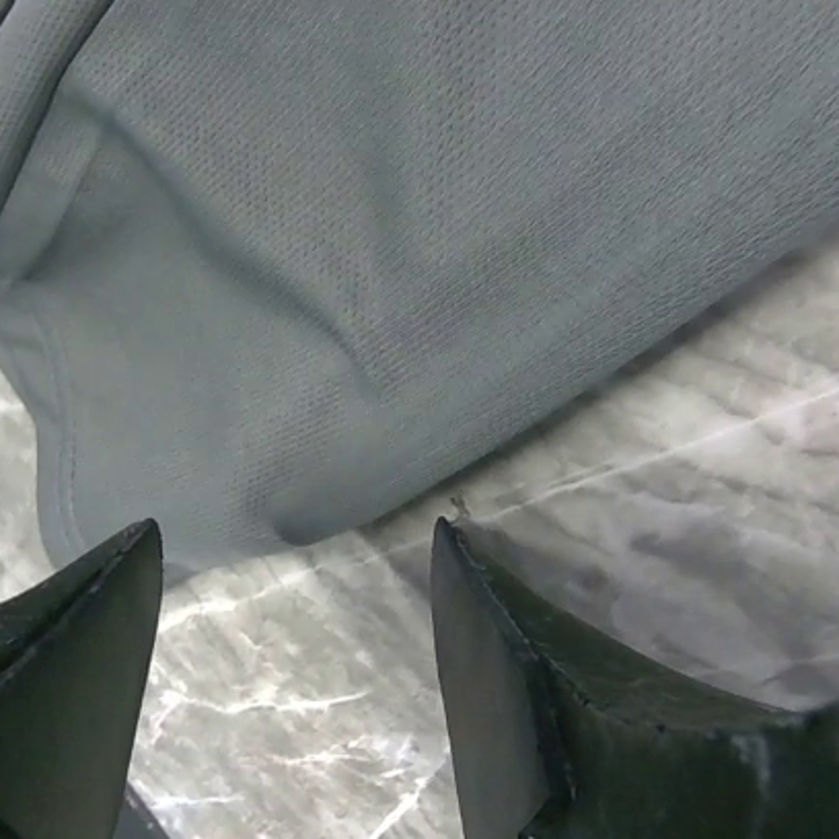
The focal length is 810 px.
[request] How far must you still advance to be level with the dark charcoal-grey soft fabric t-shirt at pixel (286, 227)?
[reply] 0.046 meters
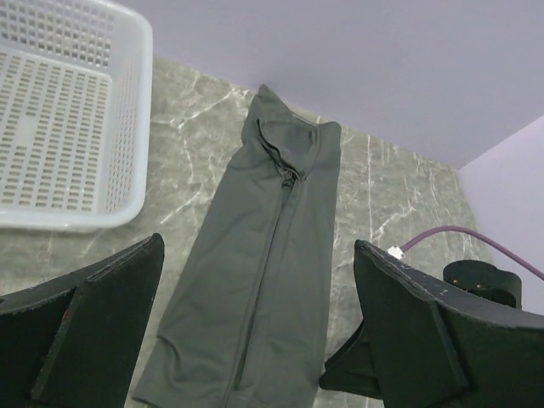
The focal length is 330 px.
[request] How far must you still advance to be level with the grey fabric at pixel (240, 344)?
[reply] 0.051 meters
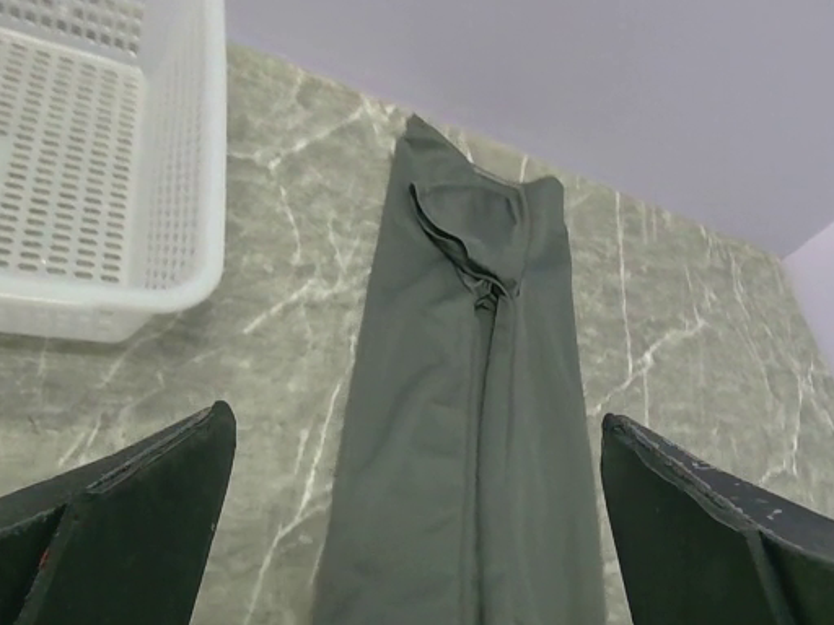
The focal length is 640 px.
[request] How far must you still advance to be level with the grey fabric at pixel (460, 614)?
[reply] 0.054 meters
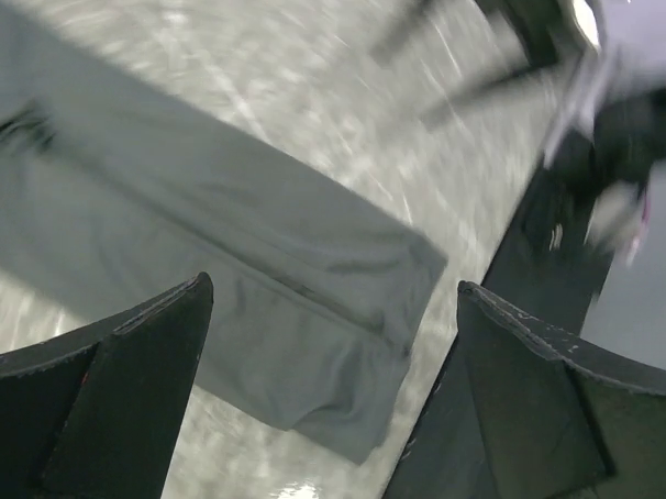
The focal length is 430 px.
[request] How far must you still advance to be level with the grey fabric at pixel (147, 193)?
[reply] 0.194 meters
